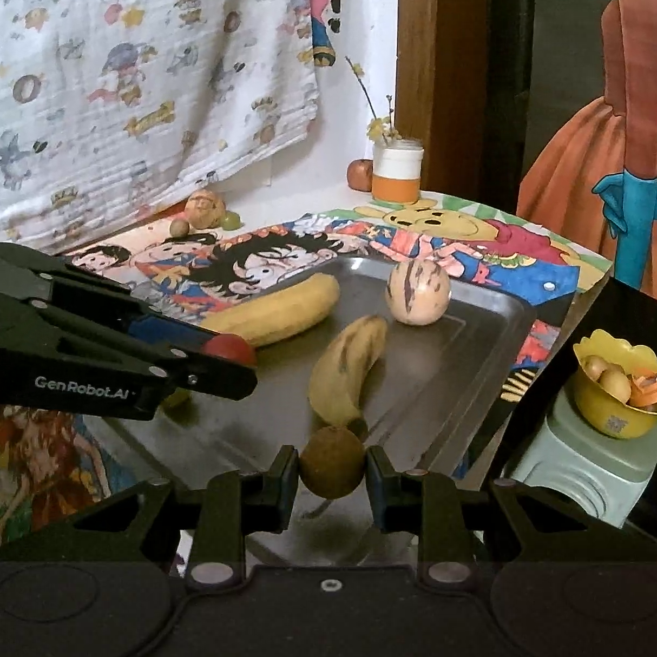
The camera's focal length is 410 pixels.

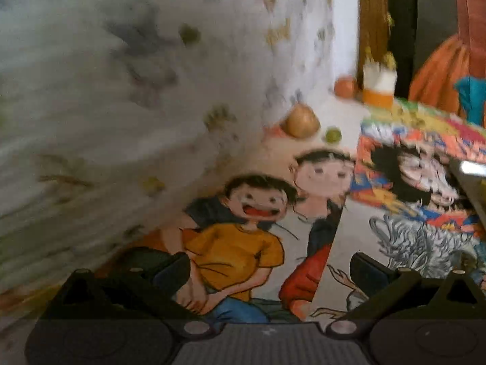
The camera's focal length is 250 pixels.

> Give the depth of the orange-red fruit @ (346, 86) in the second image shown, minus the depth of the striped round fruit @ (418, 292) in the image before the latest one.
28.5 cm
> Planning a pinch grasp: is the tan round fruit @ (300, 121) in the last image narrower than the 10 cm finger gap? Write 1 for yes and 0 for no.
1
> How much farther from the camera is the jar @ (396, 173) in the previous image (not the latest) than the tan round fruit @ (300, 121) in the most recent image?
22.9 cm
